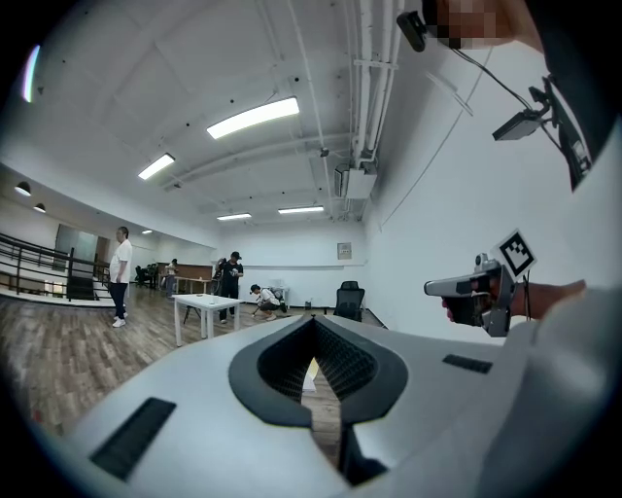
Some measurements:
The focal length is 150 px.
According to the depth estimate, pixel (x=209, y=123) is 5.9 feet from the camera.
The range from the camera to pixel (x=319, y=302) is 15.3 feet.
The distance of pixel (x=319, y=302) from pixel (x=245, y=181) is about 13.8 feet.
